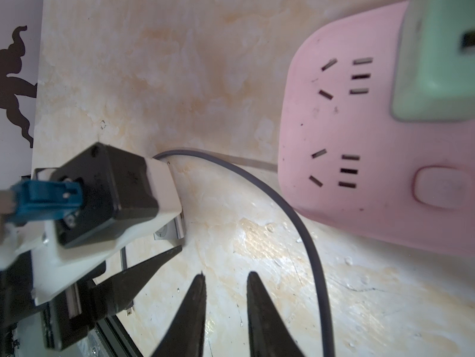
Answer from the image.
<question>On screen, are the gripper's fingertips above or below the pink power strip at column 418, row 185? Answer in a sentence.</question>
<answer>In the shot, the gripper's fingertips are below the pink power strip at column 418, row 185.</answer>
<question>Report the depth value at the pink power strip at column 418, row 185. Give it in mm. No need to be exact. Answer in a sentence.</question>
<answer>Its depth is about 82mm.</answer>
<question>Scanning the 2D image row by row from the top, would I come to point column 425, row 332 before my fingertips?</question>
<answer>No.</answer>
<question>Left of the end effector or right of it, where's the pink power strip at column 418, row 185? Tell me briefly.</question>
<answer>Hmm, right.</answer>
